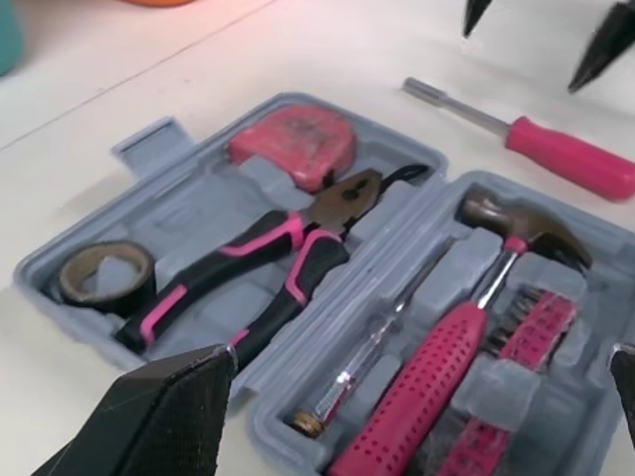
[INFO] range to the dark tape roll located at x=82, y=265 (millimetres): 256
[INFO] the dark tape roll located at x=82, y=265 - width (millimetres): 42
